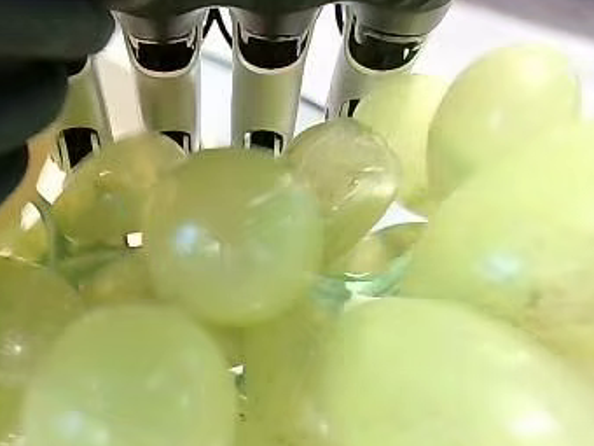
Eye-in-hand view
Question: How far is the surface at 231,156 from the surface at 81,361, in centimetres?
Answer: 4.4 centimetres.

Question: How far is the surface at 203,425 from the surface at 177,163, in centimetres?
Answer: 5.2 centimetres.

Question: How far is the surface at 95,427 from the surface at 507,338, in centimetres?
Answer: 6.1 centimetres.

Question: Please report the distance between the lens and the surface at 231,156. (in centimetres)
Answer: 9.9 centimetres.

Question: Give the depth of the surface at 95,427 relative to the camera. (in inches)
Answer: 2.8 inches.

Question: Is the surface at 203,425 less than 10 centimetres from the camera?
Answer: Yes.

